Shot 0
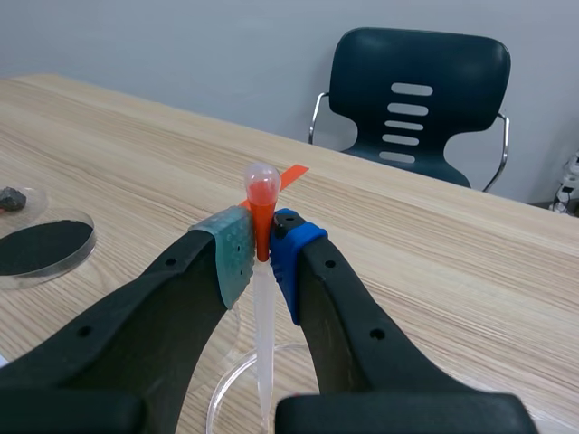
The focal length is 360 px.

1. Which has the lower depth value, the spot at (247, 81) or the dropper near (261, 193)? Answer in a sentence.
The dropper near (261, 193) is nearer.
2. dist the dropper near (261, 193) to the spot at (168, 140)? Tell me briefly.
~42 centimeters
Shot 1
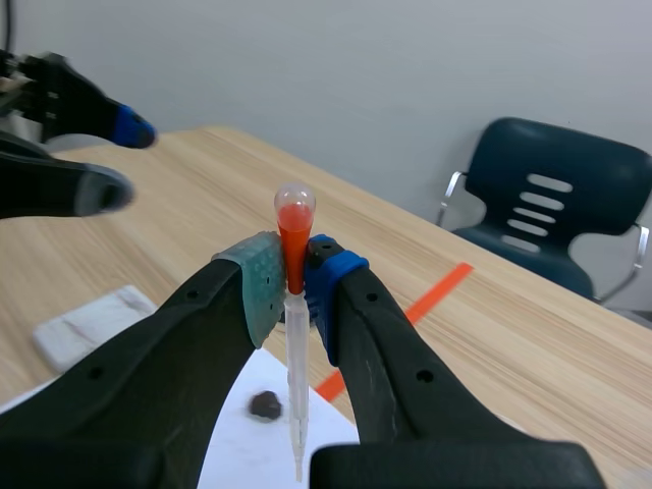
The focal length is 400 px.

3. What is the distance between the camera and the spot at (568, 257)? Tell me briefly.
Estimated at 117 centimeters.
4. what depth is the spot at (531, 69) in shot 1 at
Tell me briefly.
104 centimeters from the camera.
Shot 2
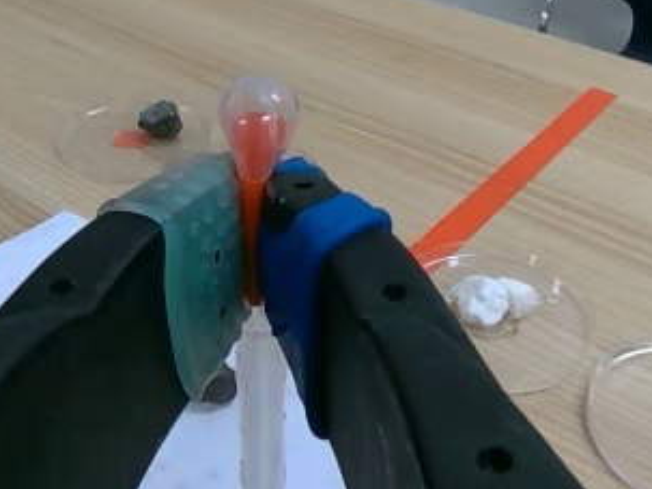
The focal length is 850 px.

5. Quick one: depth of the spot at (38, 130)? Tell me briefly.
Roughly 52 centimeters.
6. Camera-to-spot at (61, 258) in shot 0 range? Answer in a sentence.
It's 29 centimeters away.
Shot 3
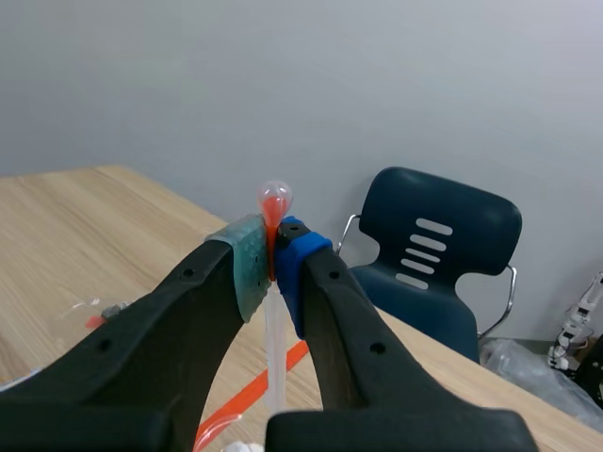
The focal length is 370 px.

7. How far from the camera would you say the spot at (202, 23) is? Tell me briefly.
About 96 centimeters from the camera.
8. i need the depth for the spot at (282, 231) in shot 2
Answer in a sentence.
The camera is 11 centimeters from the spot at (282, 231) in shot 2.
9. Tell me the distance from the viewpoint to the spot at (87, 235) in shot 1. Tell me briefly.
About 53 centimeters.
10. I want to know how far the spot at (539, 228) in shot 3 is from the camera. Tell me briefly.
126 centimeters, roughly.
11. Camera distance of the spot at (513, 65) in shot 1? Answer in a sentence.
It's 104 centimeters away.
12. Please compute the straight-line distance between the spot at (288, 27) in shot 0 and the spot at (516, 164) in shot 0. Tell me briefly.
~100 centimeters
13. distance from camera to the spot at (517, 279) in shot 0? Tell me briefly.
Depth: 29 centimeters.
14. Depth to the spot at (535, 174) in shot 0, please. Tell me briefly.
Roughly 140 centimeters from the viewpoint.
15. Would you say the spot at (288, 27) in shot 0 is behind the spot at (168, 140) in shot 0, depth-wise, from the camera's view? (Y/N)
Y
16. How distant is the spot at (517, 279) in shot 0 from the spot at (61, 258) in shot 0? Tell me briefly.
37 centimeters or so.
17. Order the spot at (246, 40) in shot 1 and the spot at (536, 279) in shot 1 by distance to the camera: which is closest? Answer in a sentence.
Pretty sure it's the spot at (536, 279) in shot 1.
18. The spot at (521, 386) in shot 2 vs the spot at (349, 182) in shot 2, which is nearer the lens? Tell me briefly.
Should be the spot at (521, 386) in shot 2.
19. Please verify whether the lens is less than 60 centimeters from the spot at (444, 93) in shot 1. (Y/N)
N
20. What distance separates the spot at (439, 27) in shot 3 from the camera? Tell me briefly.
97 centimeters.
